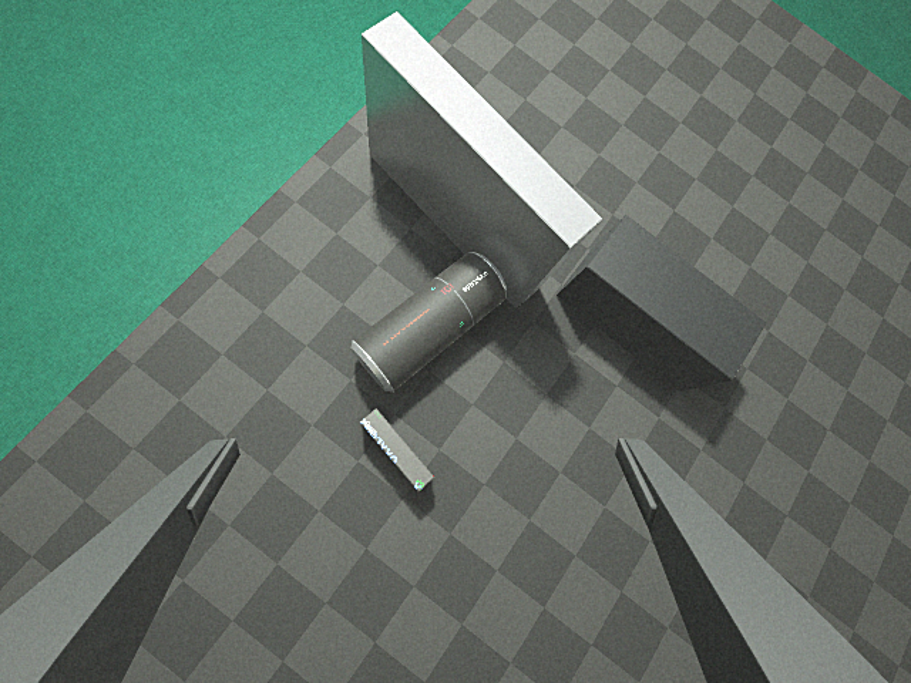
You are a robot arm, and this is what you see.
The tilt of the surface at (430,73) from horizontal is 0 deg.
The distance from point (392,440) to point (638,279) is 0.236 m.
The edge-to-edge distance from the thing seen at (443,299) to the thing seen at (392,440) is 0.016 m.
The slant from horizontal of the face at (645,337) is 90 deg.
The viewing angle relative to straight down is 15 deg.
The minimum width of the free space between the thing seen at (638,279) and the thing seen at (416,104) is 0.017 m.
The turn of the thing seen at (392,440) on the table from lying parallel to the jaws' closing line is 48 deg.
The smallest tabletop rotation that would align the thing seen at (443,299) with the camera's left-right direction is 41 deg.
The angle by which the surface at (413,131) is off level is 90 deg.
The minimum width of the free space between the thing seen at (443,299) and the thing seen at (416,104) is 0.006 m.
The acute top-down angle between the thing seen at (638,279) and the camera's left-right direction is 38 deg.
